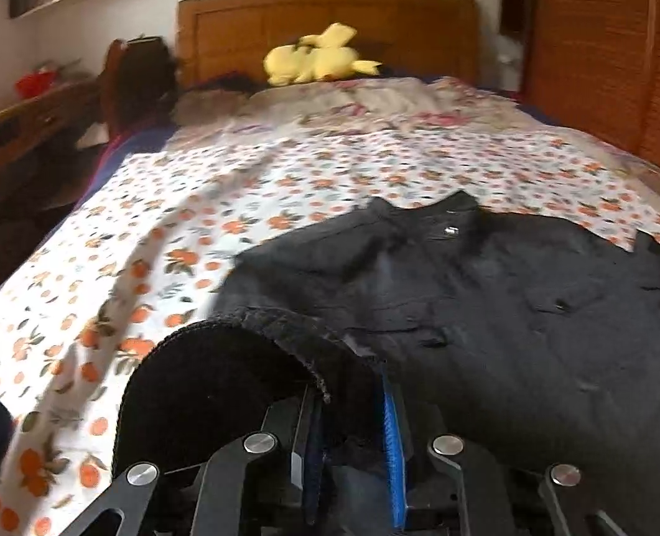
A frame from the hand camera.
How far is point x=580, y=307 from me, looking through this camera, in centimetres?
Point x=580, y=307 sits about 36.9 cm away.
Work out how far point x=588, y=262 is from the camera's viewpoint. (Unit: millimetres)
It's about 432 mm away.
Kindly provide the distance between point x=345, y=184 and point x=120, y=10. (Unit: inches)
They're about 69.4 in apart.
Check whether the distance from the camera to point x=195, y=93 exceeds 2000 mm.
No.
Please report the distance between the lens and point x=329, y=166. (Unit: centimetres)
Maybe 77.8 cm.
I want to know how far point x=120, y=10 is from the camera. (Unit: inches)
Roughly 55.5 in.
